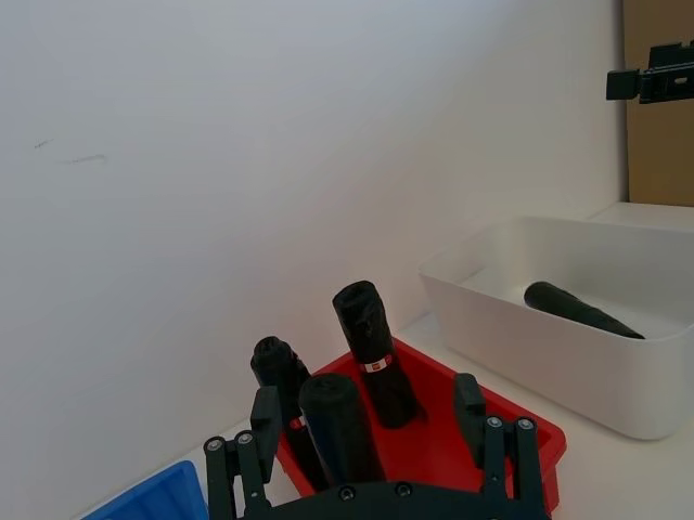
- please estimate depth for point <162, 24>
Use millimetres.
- 426 millimetres
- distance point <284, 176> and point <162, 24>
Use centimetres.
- 19.7 centimetres
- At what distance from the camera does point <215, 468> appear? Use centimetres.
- 14.8 centimetres
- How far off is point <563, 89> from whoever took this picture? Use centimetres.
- 71.0 centimetres
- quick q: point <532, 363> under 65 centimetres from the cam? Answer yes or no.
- yes
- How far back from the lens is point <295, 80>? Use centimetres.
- 49.9 centimetres
